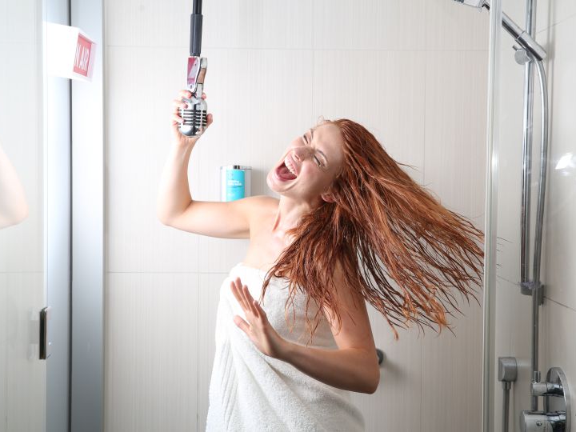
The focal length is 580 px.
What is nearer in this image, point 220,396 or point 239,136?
point 220,396

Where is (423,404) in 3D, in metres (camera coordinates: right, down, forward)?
(0.41, 0.57, 1.77)

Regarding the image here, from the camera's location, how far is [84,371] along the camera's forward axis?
1.76 metres

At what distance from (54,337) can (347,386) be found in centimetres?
93

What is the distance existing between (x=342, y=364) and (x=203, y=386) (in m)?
0.73

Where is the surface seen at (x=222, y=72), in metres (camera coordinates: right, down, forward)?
(-0.19, -0.42, 1.69)

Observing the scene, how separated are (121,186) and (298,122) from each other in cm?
56

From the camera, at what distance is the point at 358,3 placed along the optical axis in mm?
1685

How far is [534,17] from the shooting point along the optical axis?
82cm

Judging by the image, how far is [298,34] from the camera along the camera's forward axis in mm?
1689

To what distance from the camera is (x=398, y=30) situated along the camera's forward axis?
1.69 metres

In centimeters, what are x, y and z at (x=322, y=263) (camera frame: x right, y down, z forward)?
(8, 11, 130)

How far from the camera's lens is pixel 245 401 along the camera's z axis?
52.0 inches

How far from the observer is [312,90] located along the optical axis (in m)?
1.70

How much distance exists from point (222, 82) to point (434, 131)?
0.64m

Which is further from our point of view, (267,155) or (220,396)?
(267,155)

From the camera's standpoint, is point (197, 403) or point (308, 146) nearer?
point (308, 146)

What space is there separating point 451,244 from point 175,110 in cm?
73

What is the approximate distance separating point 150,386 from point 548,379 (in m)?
1.27

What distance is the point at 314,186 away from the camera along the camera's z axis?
1.35 metres

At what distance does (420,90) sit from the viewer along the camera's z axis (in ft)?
5.58
